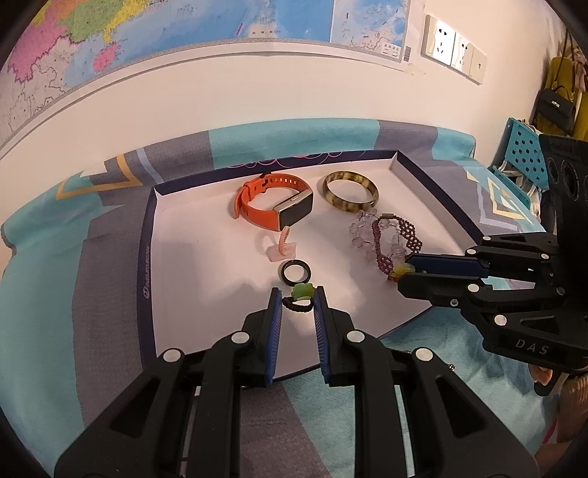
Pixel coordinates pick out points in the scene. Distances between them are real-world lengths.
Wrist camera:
Query: What's the distance between the point at (236, 300) and the point at (318, 146)?
Result: 9.3 in
Query: What is the Euclidean distance between the point at (457, 320) and the point at (384, 118)?
Result: 12.7 in
Query: I'd like the distance from the camera to the point at (318, 146).
Result: 11.7 in
Query: Kindly provide the distance between the point at (476, 141) and the point at (205, 372).
Result: 27.7 in
